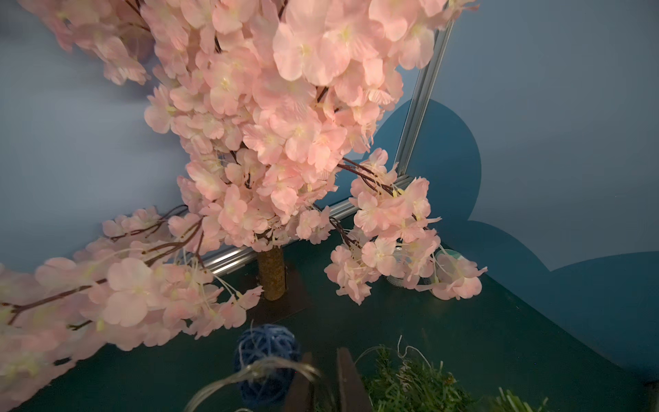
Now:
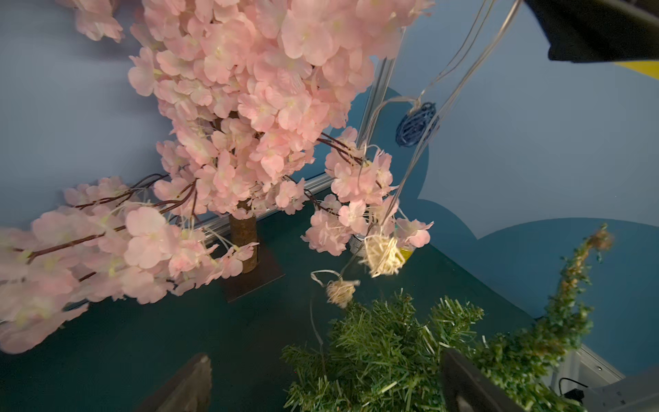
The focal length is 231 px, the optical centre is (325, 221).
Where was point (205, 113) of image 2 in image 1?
[221, 145]
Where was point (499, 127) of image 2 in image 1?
[577, 136]
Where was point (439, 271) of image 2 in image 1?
[498, 310]
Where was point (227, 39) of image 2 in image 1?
[233, 68]
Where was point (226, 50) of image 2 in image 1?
[233, 80]
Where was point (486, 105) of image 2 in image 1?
[558, 110]
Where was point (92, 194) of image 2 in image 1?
[125, 226]
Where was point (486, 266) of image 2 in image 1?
[564, 307]
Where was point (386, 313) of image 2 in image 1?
[421, 395]
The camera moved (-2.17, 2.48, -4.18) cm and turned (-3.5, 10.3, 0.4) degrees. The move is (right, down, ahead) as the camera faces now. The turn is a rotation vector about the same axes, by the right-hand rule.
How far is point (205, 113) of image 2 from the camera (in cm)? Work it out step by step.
In image 1: (221, 145)
Lens distortion: small
Corrected for the turn = (221, 145) rotated by (3.5, -10.3, -0.4) degrees = (162, 121)
Shift in x = 162 - 205 = -43 px
Pixels from centre = 162 - 325 = -163 px
Depth = (focal length * move right - pixels from centre * move ahead) / shift = (231 * (-2.17) - (-163) * (-4.18)) / (-43) = (-501.27 - 681.34) / (-43) = -1182.61 / (-43) = 27.5 cm
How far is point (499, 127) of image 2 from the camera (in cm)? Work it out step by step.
In image 1: (577, 136)
Lens distortion: small
Corrected for the turn = (577, 136) rotated by (3.5, -10.3, -0.4) degrees = (504, 133)
Shift in y = 133 - 127 = 6 px, too small to triangulate
Depth by eye ~ 55.3 cm
